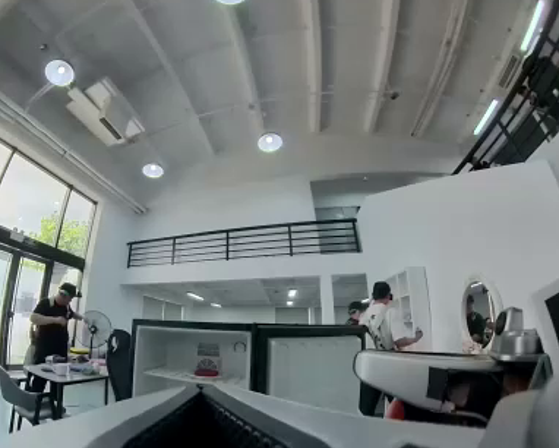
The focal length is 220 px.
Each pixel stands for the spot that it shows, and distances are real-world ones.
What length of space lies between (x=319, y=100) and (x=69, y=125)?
196.71 inches

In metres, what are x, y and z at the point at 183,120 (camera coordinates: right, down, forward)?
(-1.875, -2.303, 4.410)

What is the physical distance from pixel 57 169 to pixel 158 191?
2659 mm

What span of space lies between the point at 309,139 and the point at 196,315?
17.655ft

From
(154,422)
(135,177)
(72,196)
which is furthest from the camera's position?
(135,177)

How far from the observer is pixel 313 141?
228.04 inches

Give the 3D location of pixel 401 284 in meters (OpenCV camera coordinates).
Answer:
(1.776, 0.768, 3.106)

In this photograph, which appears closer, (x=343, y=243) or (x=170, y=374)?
(x=170, y=374)

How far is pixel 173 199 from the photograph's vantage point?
208.42 inches

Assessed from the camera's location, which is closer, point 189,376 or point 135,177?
point 189,376

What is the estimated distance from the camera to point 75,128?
124.00 inches

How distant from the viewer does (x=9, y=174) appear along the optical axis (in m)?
2.017

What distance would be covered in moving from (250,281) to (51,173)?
4754 mm

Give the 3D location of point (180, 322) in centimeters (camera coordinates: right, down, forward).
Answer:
(-27.3, 27.9, 54.0)

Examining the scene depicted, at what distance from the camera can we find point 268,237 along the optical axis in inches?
193.02

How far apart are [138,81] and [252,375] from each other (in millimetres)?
4885

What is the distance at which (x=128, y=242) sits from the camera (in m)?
4.671

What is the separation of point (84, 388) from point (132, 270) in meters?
3.139

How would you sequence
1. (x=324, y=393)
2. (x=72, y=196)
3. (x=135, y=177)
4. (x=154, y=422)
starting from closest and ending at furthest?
1. (x=154, y=422)
2. (x=324, y=393)
3. (x=72, y=196)
4. (x=135, y=177)

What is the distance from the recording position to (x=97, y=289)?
11.263 ft

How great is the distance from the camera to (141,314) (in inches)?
181.13

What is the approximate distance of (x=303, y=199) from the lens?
207.34 inches
